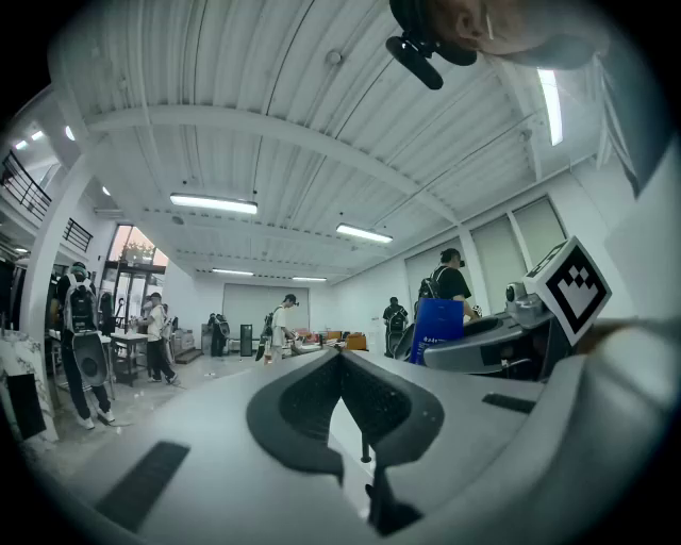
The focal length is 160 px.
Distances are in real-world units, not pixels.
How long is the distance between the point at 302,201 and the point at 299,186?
0.930 ft

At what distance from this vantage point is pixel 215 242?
3290mm

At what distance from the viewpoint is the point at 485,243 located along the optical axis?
2.605 m

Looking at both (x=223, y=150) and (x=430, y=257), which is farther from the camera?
(x=430, y=257)

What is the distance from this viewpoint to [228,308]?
16.643 feet

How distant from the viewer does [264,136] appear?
52.72 inches

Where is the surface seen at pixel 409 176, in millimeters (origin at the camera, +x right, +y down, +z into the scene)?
(994, -1416, 2036)

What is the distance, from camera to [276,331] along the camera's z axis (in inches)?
98.91

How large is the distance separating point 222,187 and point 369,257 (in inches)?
166.43

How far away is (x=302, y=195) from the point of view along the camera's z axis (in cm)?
226.8

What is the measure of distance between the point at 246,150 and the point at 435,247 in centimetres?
415.0

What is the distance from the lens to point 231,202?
1.751 meters

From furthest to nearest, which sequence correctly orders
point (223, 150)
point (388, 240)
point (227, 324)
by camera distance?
point (227, 324) → point (388, 240) → point (223, 150)

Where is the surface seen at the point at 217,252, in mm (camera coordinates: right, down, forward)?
(-3397, -567, 3804)

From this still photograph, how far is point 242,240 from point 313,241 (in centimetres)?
171.5

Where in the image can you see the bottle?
[438, 328]

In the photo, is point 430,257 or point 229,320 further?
point 229,320

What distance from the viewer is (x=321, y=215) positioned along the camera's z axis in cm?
284.0
